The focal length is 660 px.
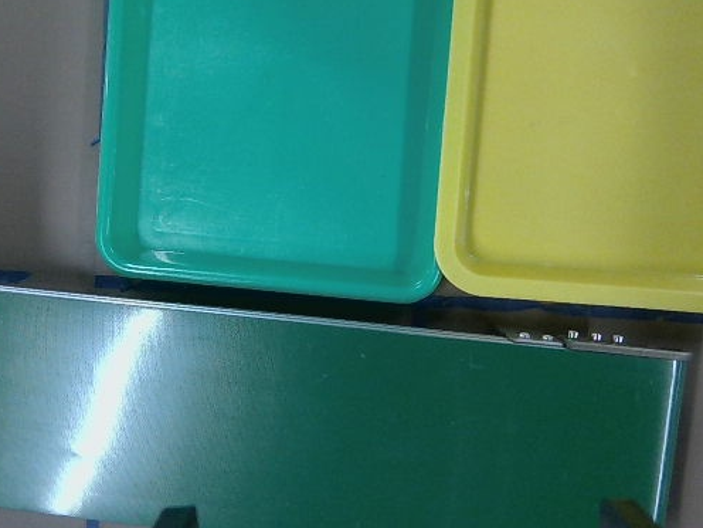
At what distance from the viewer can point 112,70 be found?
471 mm

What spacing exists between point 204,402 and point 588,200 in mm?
305

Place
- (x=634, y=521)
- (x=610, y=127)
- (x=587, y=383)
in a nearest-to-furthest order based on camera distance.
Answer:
(x=634, y=521) < (x=587, y=383) < (x=610, y=127)

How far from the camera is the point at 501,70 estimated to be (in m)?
0.476

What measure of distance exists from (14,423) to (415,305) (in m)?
0.290

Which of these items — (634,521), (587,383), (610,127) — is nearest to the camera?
(634,521)

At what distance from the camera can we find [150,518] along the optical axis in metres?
0.437

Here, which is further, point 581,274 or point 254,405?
point 581,274

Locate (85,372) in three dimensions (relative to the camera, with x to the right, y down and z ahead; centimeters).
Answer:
(-17.6, 7.2, 43.4)

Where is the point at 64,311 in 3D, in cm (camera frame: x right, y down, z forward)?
(-18.9, 3.1, 43.3)

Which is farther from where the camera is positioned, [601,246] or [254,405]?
[601,246]

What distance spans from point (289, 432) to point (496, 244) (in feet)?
0.656

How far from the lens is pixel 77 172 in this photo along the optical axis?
0.499 metres

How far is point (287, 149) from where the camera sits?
1.604 ft

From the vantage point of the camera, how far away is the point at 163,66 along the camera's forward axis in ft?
1.604

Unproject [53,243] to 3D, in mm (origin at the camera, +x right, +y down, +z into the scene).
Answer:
(-228, -16, 504)

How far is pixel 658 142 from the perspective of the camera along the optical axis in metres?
0.475

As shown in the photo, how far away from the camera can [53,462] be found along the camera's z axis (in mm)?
439

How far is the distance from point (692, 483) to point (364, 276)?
290mm

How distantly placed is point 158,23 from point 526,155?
28.6 centimetres

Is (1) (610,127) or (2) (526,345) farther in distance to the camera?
(1) (610,127)

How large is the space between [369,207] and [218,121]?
128mm

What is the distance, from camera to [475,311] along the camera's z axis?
0.490 m
